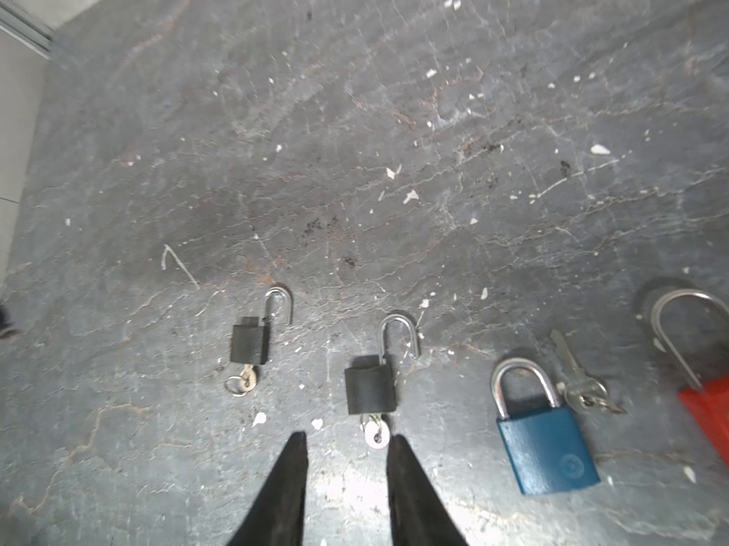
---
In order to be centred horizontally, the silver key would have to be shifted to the left.
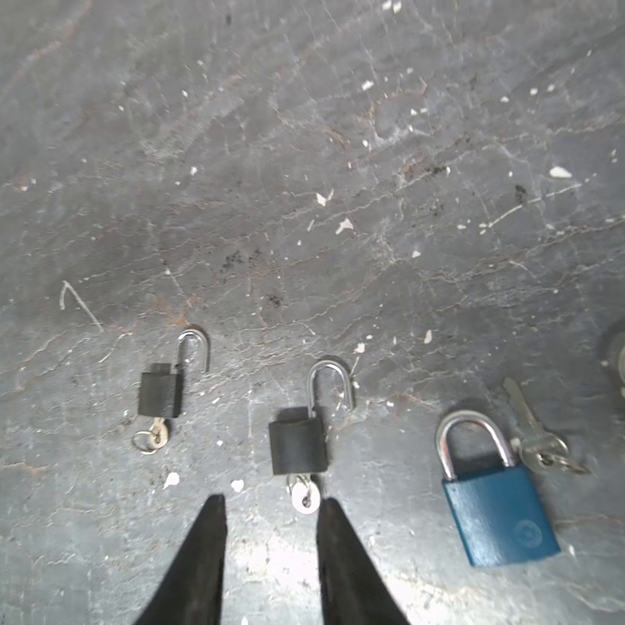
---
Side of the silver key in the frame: right.
